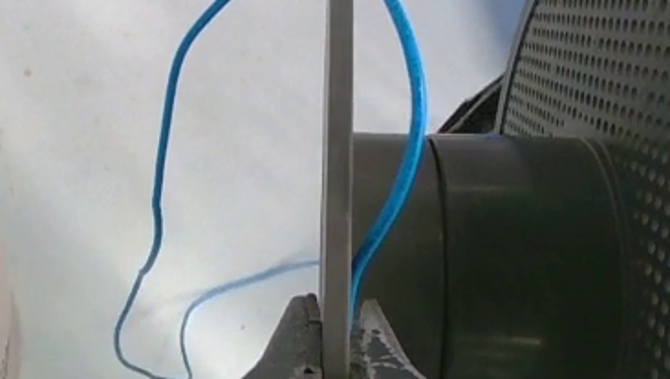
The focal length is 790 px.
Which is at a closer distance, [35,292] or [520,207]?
[520,207]

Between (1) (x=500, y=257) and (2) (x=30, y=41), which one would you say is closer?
(1) (x=500, y=257)

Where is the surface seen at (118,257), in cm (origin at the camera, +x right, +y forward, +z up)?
(-12.8, 46.7, -4.0)

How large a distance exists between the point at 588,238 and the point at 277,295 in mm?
331

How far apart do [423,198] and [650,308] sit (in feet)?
0.162

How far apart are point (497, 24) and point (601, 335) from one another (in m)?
0.510

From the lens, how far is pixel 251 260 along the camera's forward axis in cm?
48.6

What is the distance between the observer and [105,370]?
43.2 centimetres

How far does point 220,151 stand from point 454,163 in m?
0.363

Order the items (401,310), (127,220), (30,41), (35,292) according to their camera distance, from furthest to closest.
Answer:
(30,41)
(127,220)
(35,292)
(401,310)

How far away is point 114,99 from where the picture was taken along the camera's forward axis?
1.702 feet

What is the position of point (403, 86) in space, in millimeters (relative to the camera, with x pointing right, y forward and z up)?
(51, 581, 75)

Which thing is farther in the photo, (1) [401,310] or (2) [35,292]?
(2) [35,292]

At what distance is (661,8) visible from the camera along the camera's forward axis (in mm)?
151

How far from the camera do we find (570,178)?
171mm

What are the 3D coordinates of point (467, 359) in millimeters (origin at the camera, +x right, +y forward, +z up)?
(27, 159, -35)

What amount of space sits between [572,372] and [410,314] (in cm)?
3.6

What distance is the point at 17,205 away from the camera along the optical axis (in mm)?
468

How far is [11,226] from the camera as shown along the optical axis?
461 millimetres

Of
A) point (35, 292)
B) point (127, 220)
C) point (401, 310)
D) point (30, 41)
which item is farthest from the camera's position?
point (30, 41)

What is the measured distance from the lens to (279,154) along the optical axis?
1.732ft

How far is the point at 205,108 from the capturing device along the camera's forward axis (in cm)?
53.2

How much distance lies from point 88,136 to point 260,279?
143 mm
